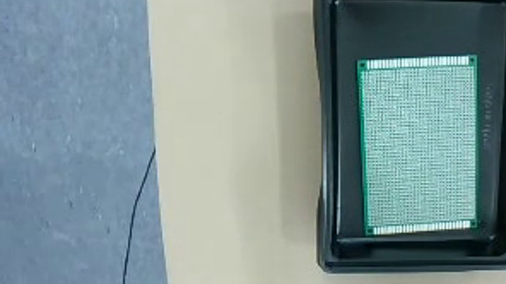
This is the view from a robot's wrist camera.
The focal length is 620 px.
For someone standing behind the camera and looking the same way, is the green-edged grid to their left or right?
right
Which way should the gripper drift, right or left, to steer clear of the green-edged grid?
left
